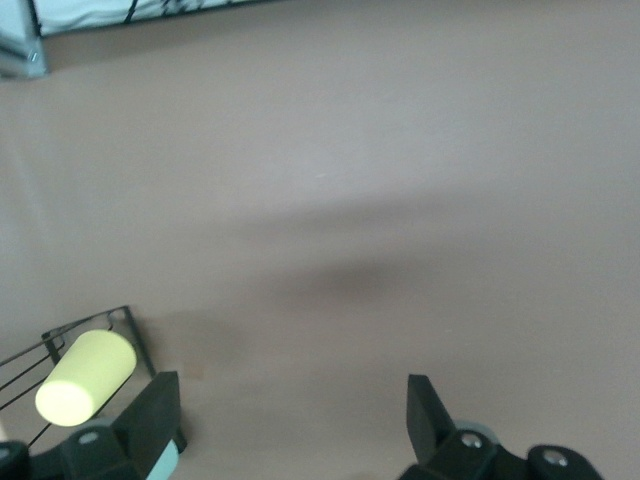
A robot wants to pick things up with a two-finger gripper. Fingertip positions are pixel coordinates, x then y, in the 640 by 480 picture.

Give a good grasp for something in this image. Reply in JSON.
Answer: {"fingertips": [[56, 356], [99, 416]]}

